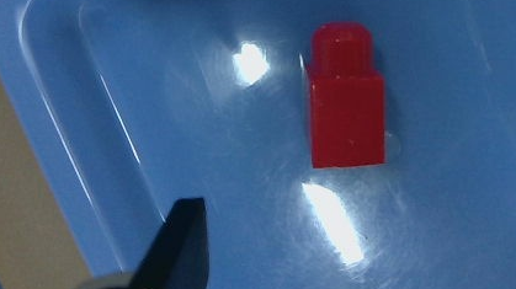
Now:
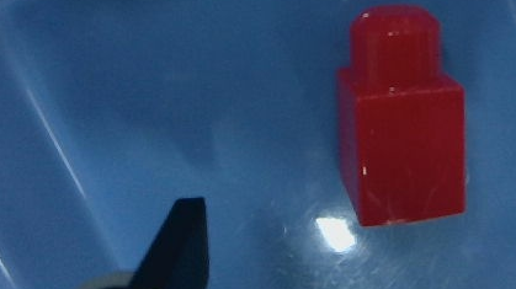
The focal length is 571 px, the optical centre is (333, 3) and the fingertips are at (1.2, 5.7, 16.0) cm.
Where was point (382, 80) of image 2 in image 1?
[331, 72]
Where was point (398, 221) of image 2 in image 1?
[338, 166]
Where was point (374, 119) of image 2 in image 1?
[324, 98]
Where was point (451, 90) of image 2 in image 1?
[376, 79]
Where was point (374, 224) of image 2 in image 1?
[322, 167]
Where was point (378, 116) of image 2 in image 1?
[326, 96]
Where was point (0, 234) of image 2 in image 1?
[82, 168]
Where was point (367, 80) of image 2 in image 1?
[321, 71]
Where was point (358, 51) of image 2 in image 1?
[316, 51]
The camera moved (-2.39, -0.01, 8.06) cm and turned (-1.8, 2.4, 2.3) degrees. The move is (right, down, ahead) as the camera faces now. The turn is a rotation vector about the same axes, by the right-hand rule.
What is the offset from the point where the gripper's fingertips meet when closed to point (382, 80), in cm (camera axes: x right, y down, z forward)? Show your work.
Match in image 1: (331, 72)
Lens distortion: small
Without the rotation = (331, 72) rotated by (1.8, -2.4, -2.3) degrees = (310, 54)
Parallax in x = 310 − 382 = -72 px
Pixels from centre = 310 − 333 = -23 px
Depth = (focal length × move right − pixels from centre × move ahead) ÷ parallax = (571 × (-2.39) − (-23) × 8.06) ÷ (-72) = (-1364.69 − (-185.38)) ÷ (-72) = -1179.31 ÷ (-72) = 16.4 cm
Right of the camera = (x − centre x) × depth ÷ focal length = (382 − 333) × 16.4 ÷ 571 = 1.4 cm
Down from the camera = (y − centre y) × depth ÷ focal length = (80 − 3) × 16.4 ÷ 571 = 2.2 cm
From the fingertips = (right, down, depth) − fingertips = (1.4, 2.2, 16.4) − (1.2, 5.7, 16.0) = (0.2, -3.5, 0.4) cm
Is that point where the fingertips would close? no
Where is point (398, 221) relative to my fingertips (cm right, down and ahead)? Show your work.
Match in image 1: (338, 166)
Lens distortion: small
Without the rotation = (338, 166) rotated by (1.8, -2.4, -2.3) degrees = (320, 147)
Parallax in x = 320 − 398 = -78 px
Pixels from centre = 320 − 333 = -13 px
Depth = (focal length × move right − pixels from centre × move ahead) ÷ parallax = (571 × (-2.39) − (-13) × 8.06) ÷ (-78) = (-1364.69 − (-104.78)) ÷ (-78) = -1259.91 ÷ (-78) = 16.2 cm
Right of the camera = (x − centre x) × depth ÷ focal length = (398 − 333) × 16.2 ÷ 571 = 1.8 cm
Down from the camera = (y − centre y) × depth ÷ focal length = (221 − 3) × 16.2 ÷ 571 = 6.2 cm
From the fingertips = (right, down, depth) − fingertips = (1.8, 6.2, 16.2) − (1.2, 5.7, 16.0) = (0.6, 0.5, 0.2) cm
Is that point where the fingertips would close? yes
